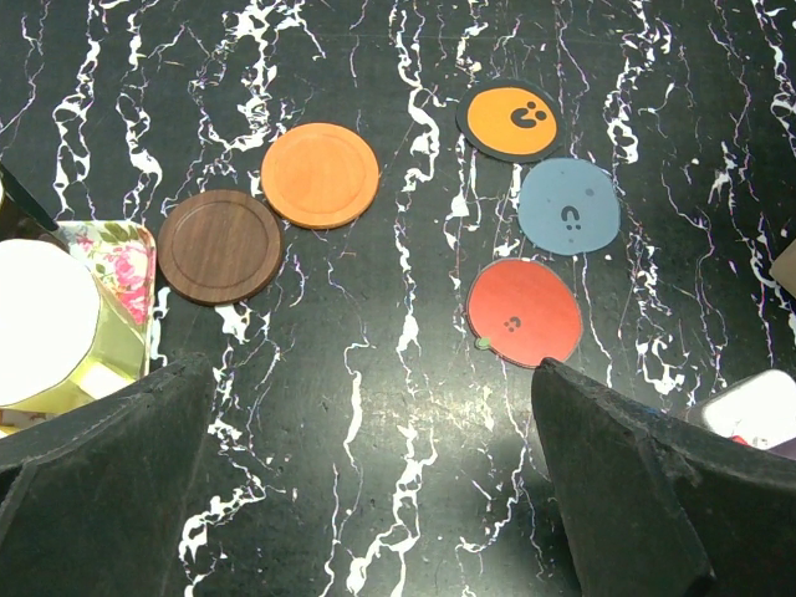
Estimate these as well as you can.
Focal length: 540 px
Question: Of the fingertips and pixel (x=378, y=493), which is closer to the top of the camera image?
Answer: The fingertips are closer to the top edge than pixel (x=378, y=493).

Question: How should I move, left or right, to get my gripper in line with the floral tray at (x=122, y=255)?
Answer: left

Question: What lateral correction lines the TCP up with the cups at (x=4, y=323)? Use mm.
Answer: Roughly 177 mm left.

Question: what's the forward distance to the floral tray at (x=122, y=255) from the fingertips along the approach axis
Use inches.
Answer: It's 7.5 in.

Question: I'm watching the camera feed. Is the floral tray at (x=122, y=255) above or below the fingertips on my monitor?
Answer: In the photo, the floral tray at (x=122, y=255) is above the fingertips.

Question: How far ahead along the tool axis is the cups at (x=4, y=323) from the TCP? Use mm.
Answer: 73 mm ahead.

